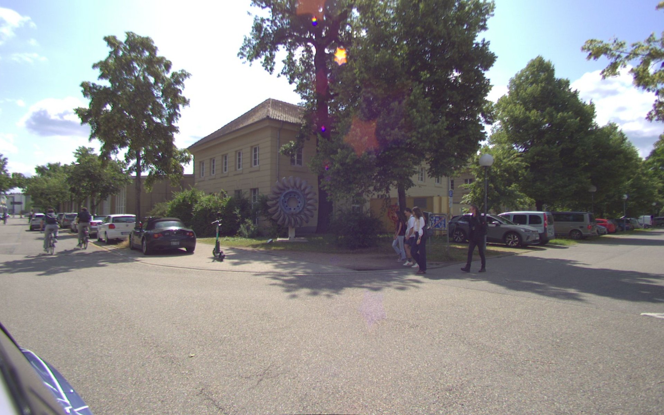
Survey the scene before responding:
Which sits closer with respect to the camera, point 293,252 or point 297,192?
point 293,252

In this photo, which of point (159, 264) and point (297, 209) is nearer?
point (159, 264)

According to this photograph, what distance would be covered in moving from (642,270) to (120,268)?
13.8 m

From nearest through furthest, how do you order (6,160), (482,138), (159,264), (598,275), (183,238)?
(598,275), (159,264), (183,238), (482,138), (6,160)

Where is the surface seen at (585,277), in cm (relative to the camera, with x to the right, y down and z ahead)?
(596, 160, 797)

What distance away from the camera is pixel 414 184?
15.7 m

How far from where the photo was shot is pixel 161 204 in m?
27.3

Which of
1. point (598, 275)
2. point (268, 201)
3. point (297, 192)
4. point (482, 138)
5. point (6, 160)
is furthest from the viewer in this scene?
point (6, 160)

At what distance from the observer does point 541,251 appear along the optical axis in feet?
50.2

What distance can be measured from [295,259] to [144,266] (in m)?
4.39

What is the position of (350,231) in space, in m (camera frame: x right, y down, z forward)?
(0.93, 0.96, 13.75)

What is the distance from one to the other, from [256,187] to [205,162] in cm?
991

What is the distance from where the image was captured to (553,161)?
26.1 m

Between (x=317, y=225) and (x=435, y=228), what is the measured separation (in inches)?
712

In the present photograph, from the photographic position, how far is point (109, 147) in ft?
48.4

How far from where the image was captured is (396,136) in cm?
1286

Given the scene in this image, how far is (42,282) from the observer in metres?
7.47

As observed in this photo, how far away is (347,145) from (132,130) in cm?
911

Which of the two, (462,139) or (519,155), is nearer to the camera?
(462,139)

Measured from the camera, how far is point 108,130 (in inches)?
563

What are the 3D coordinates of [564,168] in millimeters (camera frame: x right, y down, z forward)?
(18590, -2853, 26999)

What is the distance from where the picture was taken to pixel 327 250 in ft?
45.0

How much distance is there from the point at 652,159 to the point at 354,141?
92.4 m
